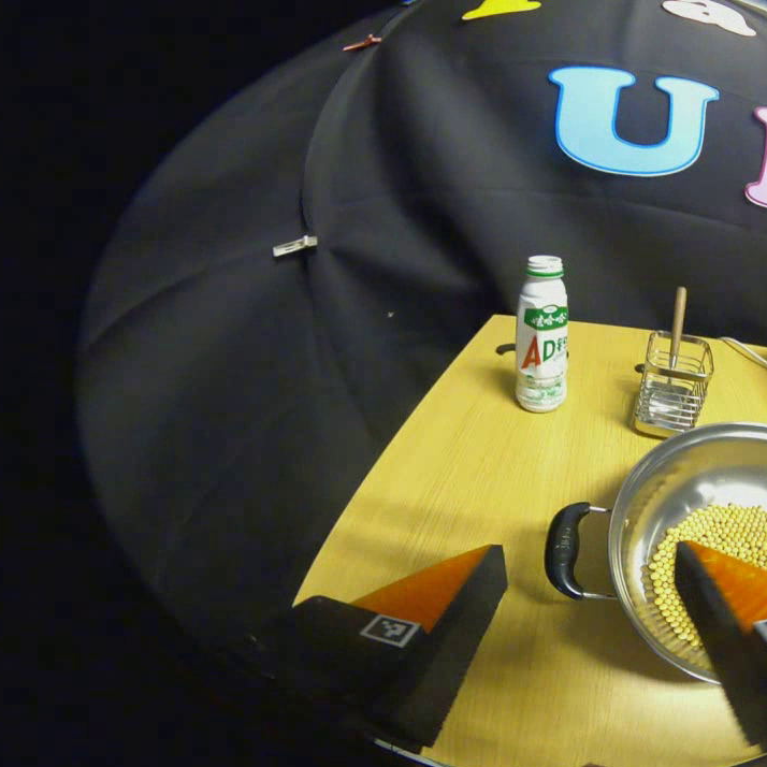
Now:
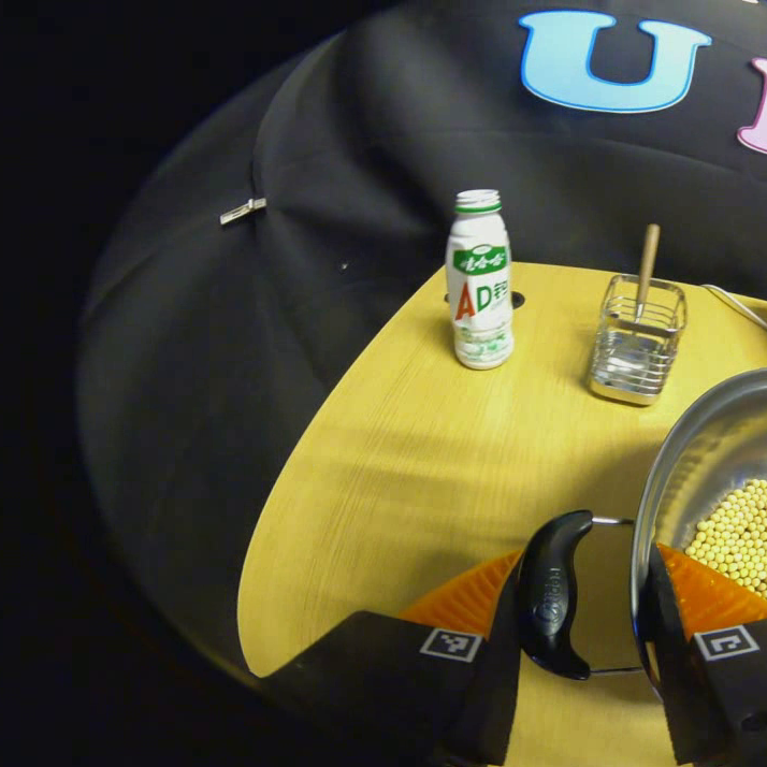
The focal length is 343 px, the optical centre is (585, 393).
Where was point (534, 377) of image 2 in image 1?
[585, 419]
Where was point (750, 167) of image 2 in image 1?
[757, 223]
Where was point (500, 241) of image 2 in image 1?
[562, 302]
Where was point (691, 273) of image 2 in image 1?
[713, 326]
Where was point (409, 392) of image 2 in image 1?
[477, 429]
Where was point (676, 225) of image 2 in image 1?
[697, 283]
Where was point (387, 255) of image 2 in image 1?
[433, 307]
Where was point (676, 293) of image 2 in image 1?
[702, 346]
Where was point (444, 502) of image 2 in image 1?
[518, 519]
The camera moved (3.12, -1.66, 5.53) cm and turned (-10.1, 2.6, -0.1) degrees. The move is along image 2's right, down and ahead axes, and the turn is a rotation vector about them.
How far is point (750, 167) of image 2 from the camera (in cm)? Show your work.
Match in image 1: (757, 223)
Lens distortion: too large to triangulate
Estimated depth ≈ 43.4 cm
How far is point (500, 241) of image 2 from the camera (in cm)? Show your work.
Match in image 1: (562, 302)
Lens distortion: too large to triangulate
Estimated depth ≈ 24.4 cm
